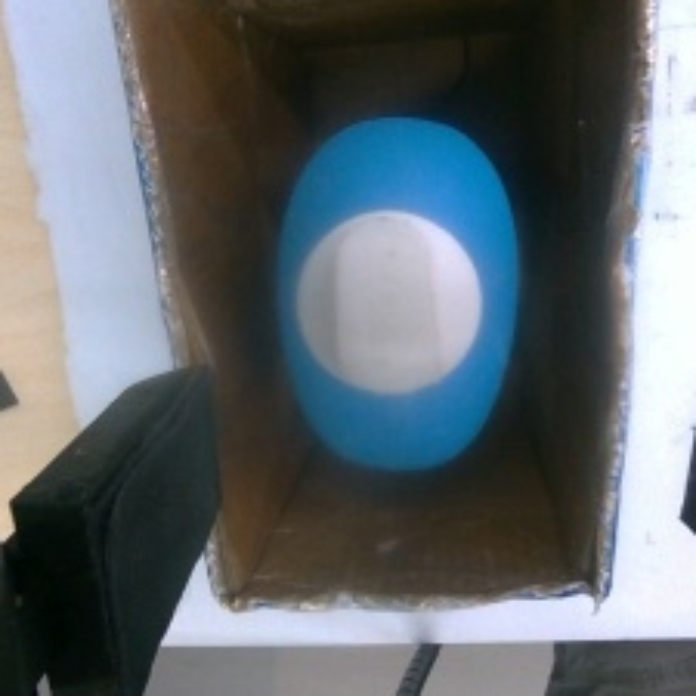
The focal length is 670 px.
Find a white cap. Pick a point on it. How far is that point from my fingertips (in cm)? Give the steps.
Where the fingertips would meet: pixel (445, 400), depth ≈ 11.2 cm
White cap: pixel (394, 301), depth ≈ 10.9 cm
Ahead = object depth - fingertip depth = 10.9 - 11.2 = -0.3 cm
Right of the fingertips ≈ -0.9 cm
Down from the fingertips ≈ -1.6 cm
Straight-line distance = √(ahead² + right² + down²) = √((-0.3)² + (-0.9)² + (-1.6)²) = 1.9 cm
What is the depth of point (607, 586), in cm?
15.7
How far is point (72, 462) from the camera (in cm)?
7.1
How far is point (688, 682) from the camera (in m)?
0.495
